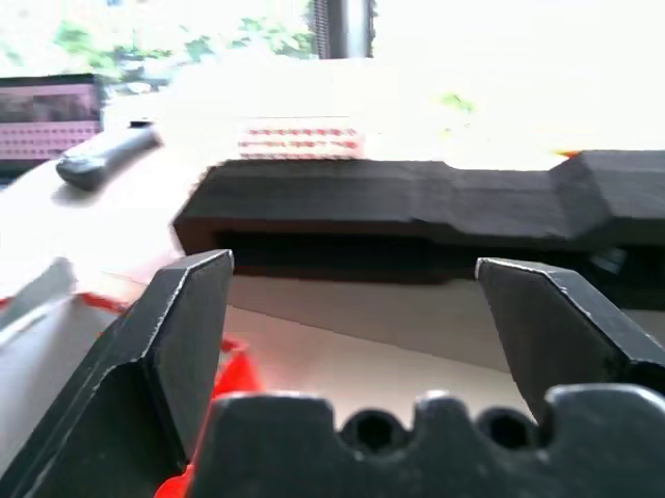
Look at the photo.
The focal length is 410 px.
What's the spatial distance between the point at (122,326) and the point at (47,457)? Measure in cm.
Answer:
2.0
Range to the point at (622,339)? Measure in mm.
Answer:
61
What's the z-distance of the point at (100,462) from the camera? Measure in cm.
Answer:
5.6
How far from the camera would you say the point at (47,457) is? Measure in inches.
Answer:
2.0
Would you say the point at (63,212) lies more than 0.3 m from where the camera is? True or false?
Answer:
True.
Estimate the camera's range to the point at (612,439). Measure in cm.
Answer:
4.9
